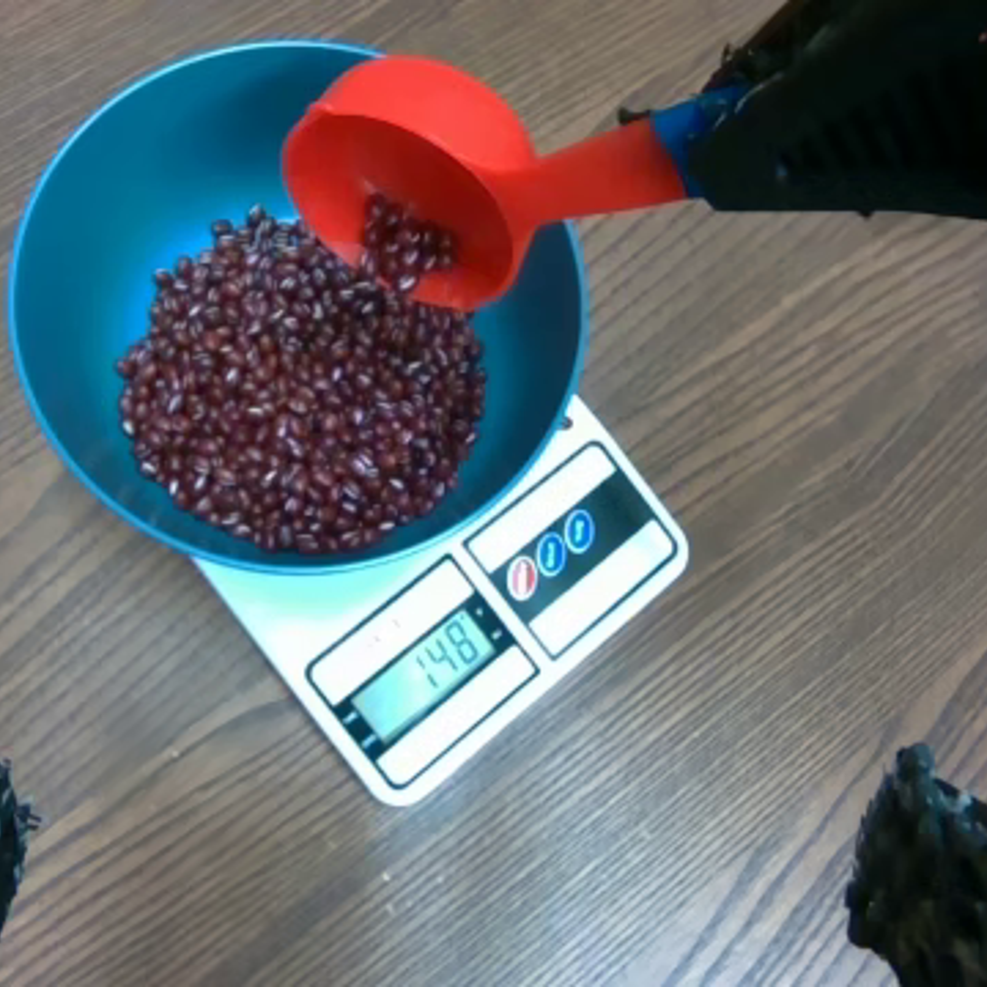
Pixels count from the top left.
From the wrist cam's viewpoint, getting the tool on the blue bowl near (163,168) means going up.
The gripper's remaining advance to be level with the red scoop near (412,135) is 0.147 m.
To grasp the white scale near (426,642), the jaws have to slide left.
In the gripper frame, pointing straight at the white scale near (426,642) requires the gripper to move down.
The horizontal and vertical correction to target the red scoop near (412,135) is 0.009 m left and 0.057 m up.
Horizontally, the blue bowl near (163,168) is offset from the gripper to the left.
